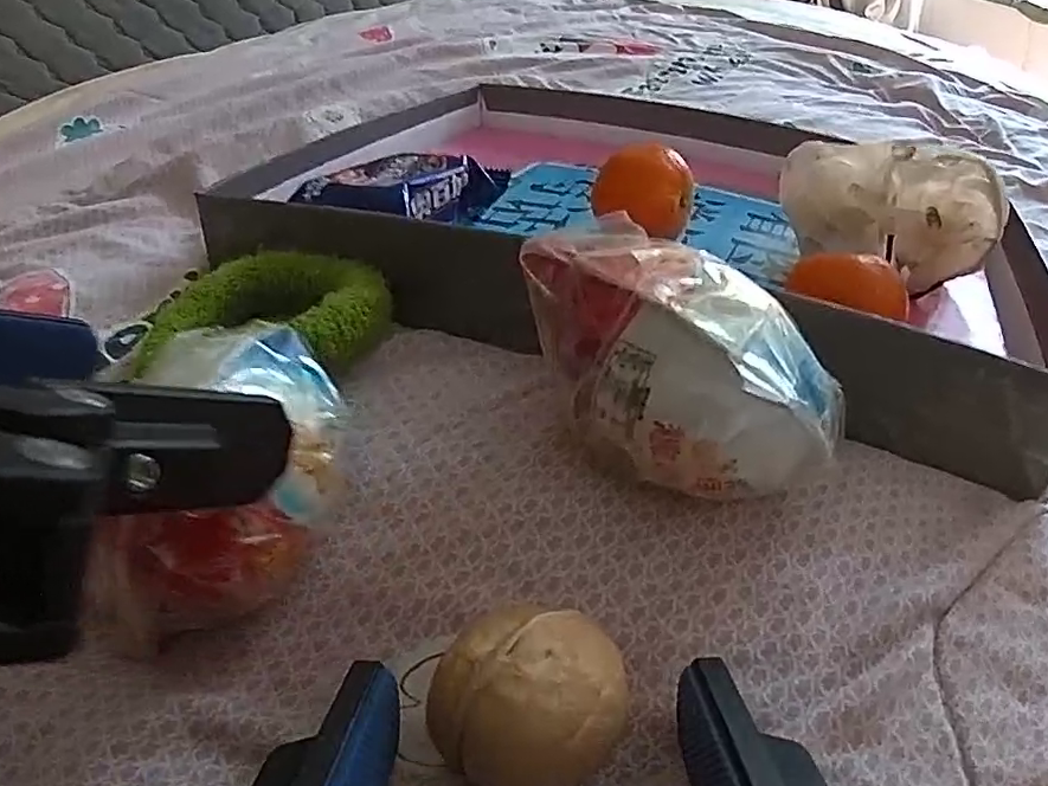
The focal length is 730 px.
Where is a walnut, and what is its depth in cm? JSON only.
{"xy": [528, 700], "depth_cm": 10.7}
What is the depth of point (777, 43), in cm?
69.6
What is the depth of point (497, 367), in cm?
20.0
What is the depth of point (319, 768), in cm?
8.8
